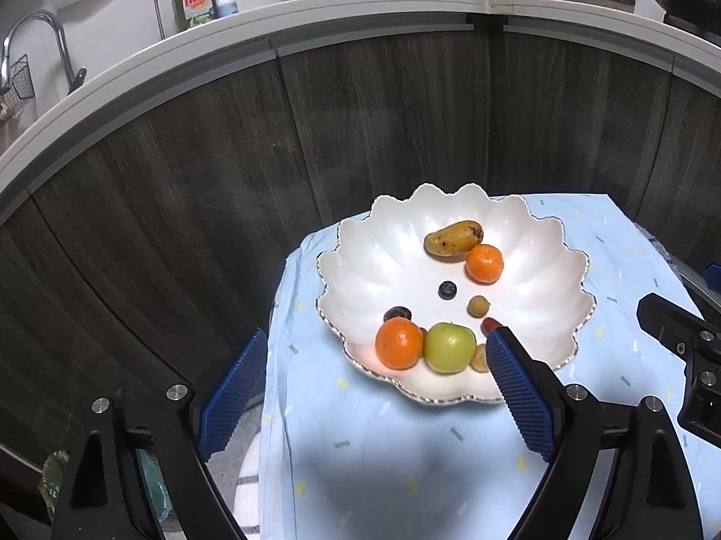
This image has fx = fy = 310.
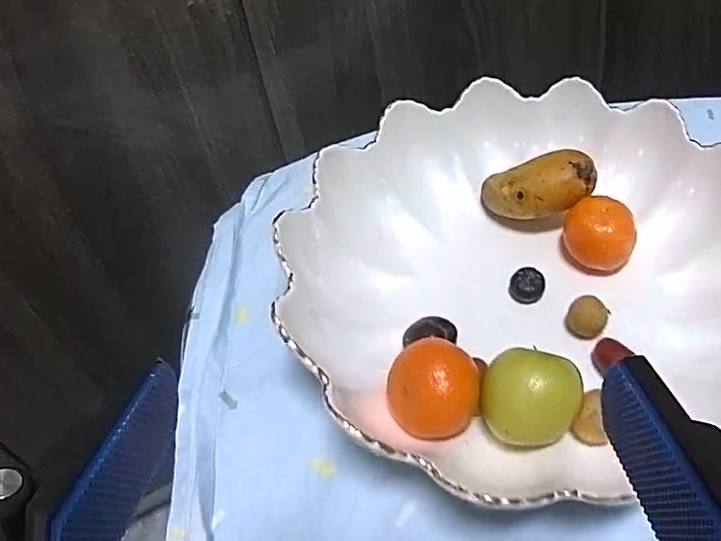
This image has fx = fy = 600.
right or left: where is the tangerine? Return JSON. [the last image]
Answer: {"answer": "right"}
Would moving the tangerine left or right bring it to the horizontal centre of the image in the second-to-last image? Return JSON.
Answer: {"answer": "left"}
